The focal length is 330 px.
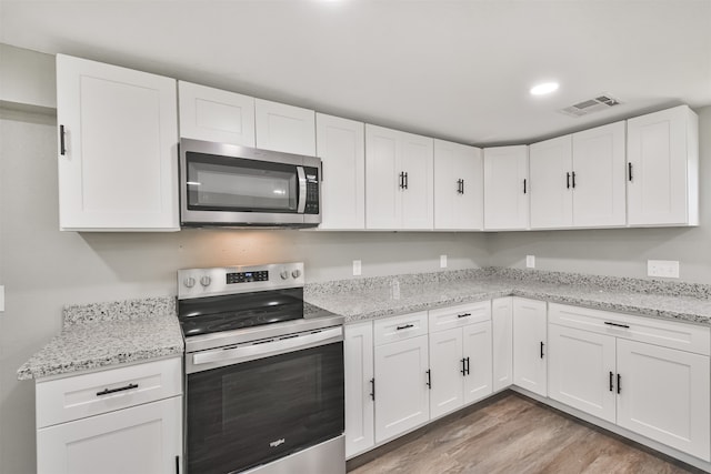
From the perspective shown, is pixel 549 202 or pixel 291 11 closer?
pixel 291 11

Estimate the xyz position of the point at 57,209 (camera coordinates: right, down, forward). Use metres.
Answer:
(-1.54, -0.14, 1.72)

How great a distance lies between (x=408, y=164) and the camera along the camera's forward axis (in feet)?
8.53

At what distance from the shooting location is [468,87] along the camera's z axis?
6.43ft

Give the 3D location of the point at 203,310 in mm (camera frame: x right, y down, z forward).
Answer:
(-907, 438, 1993)

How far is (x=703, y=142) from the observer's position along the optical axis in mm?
2262

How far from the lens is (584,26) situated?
1.39m

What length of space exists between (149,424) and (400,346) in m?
1.37

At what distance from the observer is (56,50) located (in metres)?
1.56

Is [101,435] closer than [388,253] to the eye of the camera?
Yes

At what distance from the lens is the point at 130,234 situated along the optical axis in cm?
188

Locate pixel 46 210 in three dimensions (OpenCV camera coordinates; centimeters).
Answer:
(-158, -14, 170)

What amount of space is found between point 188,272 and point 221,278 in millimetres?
188

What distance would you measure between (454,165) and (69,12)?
2.56 meters

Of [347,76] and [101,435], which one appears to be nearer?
[101,435]

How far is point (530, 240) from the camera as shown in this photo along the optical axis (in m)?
3.28

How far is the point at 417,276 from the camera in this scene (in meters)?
3.03

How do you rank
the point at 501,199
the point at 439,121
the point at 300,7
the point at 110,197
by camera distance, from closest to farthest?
1. the point at 300,7
2. the point at 110,197
3. the point at 439,121
4. the point at 501,199

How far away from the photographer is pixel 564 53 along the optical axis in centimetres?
160

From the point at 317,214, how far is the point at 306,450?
1.29 meters

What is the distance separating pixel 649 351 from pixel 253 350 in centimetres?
233

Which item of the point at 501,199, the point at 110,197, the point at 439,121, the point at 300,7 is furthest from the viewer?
the point at 501,199

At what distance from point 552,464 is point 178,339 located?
224cm
